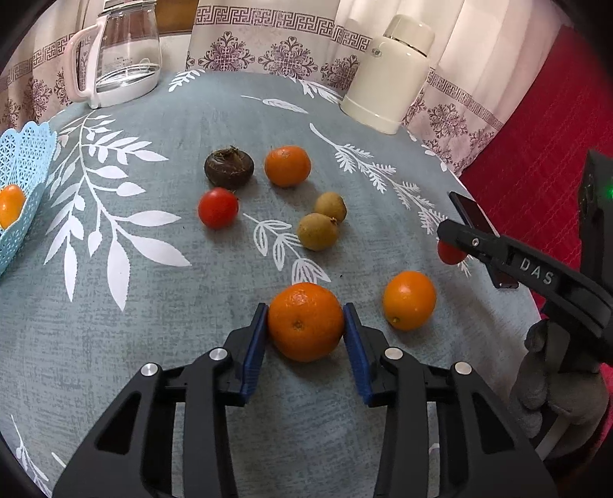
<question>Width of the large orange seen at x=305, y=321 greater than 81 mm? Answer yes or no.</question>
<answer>No</answer>
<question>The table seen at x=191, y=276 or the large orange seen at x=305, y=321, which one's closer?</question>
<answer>The large orange</answer>
